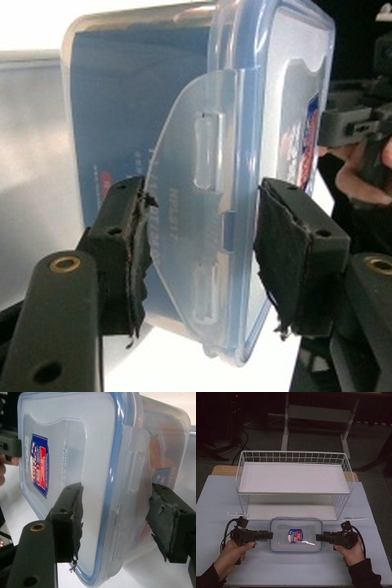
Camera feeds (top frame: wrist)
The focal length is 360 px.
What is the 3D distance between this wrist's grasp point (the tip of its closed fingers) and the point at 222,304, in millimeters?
29

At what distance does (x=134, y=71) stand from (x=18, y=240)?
0.256ft

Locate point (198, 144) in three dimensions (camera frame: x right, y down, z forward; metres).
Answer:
(0.000, -0.015, 0.103)

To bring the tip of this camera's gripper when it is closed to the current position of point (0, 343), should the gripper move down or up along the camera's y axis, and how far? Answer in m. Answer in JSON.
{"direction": "down", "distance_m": 0.020}

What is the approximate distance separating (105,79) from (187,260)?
0.224ft

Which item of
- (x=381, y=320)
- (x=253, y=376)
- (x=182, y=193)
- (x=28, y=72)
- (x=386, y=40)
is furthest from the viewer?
(x=386, y=40)

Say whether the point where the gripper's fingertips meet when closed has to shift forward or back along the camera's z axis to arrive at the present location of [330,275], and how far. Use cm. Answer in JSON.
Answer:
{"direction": "back", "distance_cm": 3.5}

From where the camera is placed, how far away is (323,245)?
0.252 ft

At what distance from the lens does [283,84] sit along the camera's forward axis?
0.159 meters

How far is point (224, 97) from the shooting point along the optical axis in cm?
9.6

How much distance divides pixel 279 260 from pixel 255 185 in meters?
0.025

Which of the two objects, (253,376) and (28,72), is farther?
(253,376)

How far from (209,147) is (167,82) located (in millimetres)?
25

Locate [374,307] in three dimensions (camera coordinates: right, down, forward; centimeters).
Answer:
(3.0, 1.9, 6.2)

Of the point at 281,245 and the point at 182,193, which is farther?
the point at 182,193

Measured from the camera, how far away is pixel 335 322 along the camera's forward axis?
7.9 centimetres

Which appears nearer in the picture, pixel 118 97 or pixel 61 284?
pixel 61 284

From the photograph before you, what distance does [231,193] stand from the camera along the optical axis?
0.102 metres

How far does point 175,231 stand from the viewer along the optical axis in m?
0.120

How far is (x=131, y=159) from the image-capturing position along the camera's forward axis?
126 mm

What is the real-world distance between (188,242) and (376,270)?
2.35 inches

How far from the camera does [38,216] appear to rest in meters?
0.143

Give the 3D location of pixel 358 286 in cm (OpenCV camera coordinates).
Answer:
(3.1, 1.7, 6.9)

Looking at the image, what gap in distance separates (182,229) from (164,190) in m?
0.014

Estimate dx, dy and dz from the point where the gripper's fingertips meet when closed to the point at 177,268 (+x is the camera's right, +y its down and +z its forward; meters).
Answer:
(-0.008, 0.018, 0.013)

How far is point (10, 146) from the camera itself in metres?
0.146

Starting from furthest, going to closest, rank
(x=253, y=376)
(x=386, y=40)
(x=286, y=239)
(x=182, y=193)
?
1. (x=386, y=40)
2. (x=253, y=376)
3. (x=182, y=193)
4. (x=286, y=239)
